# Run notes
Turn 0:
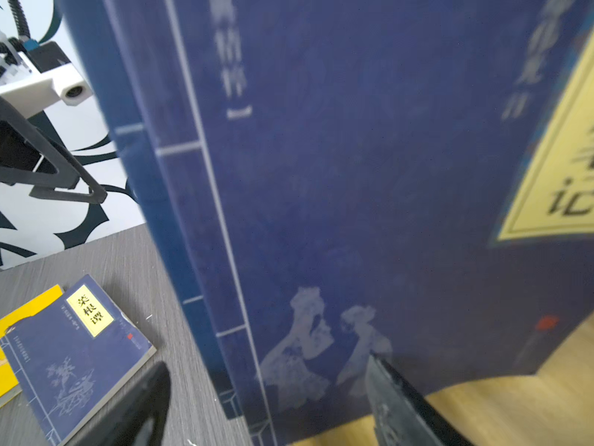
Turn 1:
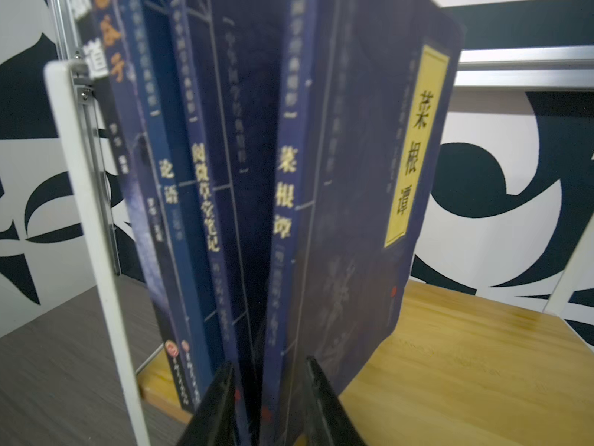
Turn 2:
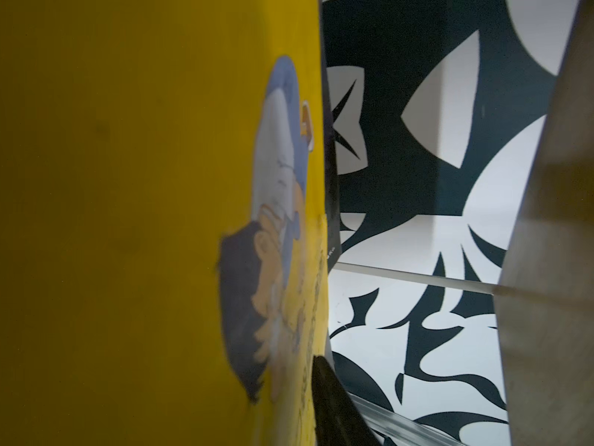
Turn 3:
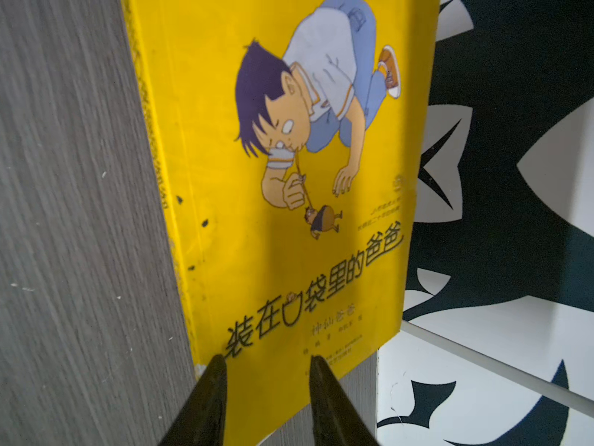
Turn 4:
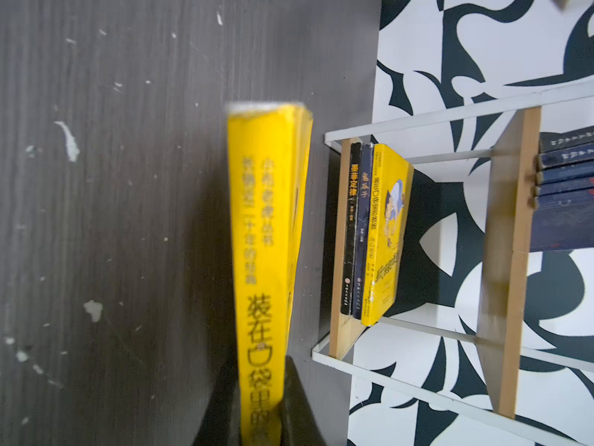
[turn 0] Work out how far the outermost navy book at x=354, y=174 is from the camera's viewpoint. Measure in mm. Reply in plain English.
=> The camera sees the outermost navy book at x=354, y=174 at a depth of 60 millimeters.
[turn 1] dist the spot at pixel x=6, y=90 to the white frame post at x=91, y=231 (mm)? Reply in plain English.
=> A string stretched from the spot at pixel x=6, y=90 to the white frame post at x=91, y=231 would measure 515 millimeters.
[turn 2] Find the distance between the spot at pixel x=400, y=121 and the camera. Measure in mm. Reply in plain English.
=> The spot at pixel x=400, y=121 sits 296 millimeters from the camera.
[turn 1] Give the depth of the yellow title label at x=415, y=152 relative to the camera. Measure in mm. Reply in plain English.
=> The distance between the lens and the yellow title label at x=415, y=152 is 142 millimeters.
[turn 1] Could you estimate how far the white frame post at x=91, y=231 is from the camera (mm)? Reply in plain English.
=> The camera is separated from the white frame post at x=91, y=231 by 99 millimeters.
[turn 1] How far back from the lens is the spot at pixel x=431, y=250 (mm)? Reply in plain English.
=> Relative to the camera, the spot at pixel x=431, y=250 sits at a depth of 356 millimeters.
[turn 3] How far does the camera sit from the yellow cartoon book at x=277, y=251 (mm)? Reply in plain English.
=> Along the camera's viewing axis, the yellow cartoon book at x=277, y=251 is 110 millimeters out.
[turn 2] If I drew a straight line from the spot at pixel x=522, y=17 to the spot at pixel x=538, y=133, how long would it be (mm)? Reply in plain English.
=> A straight line from the spot at pixel x=522, y=17 to the spot at pixel x=538, y=133 would be 94 millimeters long.
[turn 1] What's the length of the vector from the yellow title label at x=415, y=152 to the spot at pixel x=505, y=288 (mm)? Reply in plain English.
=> The yellow title label at x=415, y=152 and the spot at pixel x=505, y=288 sit about 300 millimeters from each other.
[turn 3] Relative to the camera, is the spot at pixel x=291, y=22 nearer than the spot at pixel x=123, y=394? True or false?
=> true
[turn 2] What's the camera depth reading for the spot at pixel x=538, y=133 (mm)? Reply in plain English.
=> The distance from the camera to the spot at pixel x=538, y=133 is 259 millimeters.
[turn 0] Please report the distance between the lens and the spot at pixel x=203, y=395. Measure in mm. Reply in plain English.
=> The spot at pixel x=203, y=395 lies at roughly 295 millimeters from the camera.
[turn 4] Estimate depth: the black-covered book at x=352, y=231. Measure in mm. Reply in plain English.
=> The estimated depth of the black-covered book at x=352, y=231 from the camera is 331 millimeters.
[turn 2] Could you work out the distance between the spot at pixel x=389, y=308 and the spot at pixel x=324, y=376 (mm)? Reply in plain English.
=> The spot at pixel x=324, y=376 lies at a distance from the spot at pixel x=389, y=308 of about 398 millimeters.
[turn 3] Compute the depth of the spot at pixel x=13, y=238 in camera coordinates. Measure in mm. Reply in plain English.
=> The distance between the lens and the spot at pixel x=13, y=238 is 103 millimeters.
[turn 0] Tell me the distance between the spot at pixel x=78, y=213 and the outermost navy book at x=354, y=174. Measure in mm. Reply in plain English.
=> The estimated distance from the outermost navy book at x=354, y=174 to the spot at pixel x=78, y=213 is 680 millimeters.
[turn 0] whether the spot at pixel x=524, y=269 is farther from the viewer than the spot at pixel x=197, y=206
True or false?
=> true
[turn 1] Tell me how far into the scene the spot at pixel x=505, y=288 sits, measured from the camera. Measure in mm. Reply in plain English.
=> From where the picture was taken, the spot at pixel x=505, y=288 is about 341 millimeters away.
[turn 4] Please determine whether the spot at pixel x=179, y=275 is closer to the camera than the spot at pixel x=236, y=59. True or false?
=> true
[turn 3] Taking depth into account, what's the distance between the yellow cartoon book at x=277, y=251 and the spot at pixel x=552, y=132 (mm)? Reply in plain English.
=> The Euclidean distance from the yellow cartoon book at x=277, y=251 to the spot at pixel x=552, y=132 measures 266 millimeters.
